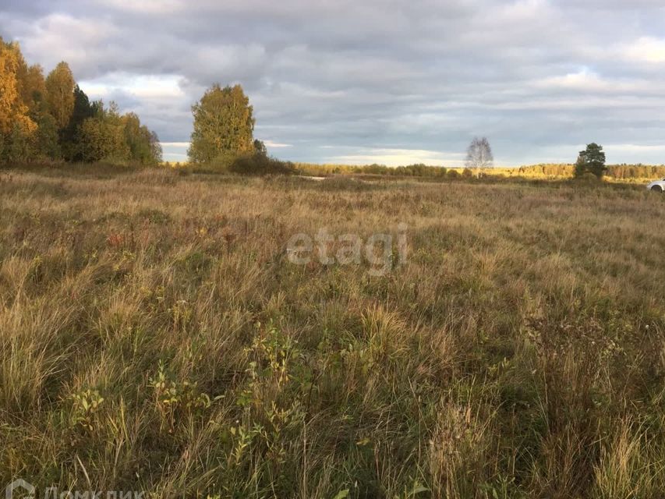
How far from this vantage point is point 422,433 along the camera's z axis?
7.29ft

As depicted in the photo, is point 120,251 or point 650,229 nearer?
point 120,251

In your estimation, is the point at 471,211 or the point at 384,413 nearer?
the point at 384,413

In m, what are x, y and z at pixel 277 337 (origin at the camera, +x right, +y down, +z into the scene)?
(-0.39, 0.62, 2.86)

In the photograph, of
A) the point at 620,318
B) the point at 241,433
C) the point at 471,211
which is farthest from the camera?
the point at 471,211

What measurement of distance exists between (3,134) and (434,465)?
110 feet

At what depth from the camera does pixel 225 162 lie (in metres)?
31.2

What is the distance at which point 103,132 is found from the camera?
37734mm

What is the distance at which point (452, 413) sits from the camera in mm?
2128

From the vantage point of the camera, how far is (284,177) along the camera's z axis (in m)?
25.4

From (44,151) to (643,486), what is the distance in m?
38.1

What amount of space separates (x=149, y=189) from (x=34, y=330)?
39.0 feet

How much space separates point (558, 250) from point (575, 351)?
215 inches

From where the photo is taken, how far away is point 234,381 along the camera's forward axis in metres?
2.58

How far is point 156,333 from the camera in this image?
3078 mm

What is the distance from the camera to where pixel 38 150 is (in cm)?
2943

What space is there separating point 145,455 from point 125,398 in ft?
1.58

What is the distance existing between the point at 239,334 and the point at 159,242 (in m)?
3.47

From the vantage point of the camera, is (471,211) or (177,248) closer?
(177,248)

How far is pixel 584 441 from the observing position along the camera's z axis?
2.06m

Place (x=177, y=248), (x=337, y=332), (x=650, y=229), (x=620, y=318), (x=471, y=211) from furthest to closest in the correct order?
(x=471, y=211) > (x=650, y=229) > (x=177, y=248) > (x=620, y=318) > (x=337, y=332)

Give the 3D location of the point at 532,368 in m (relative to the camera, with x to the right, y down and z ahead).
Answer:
(1.40, 0.83, 2.78)

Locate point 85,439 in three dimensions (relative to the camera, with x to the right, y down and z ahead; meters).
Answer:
(-1.14, 0.88, 1.92)
